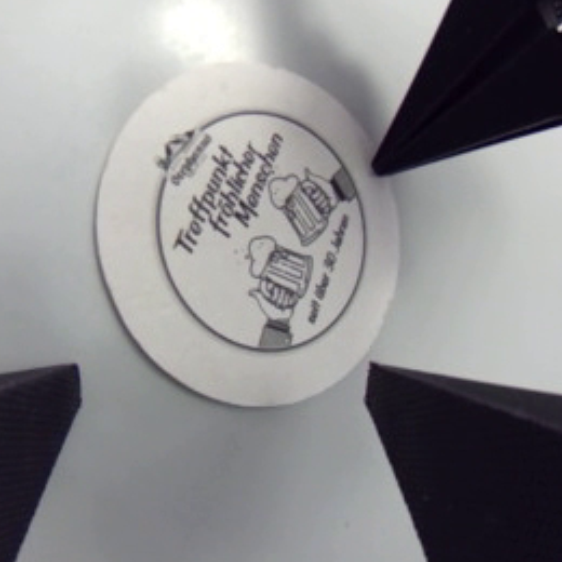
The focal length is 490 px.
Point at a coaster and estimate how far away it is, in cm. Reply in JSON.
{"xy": [249, 238], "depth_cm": 14.0}
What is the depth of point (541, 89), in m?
0.099
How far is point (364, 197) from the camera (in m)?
0.159
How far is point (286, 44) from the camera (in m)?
0.152
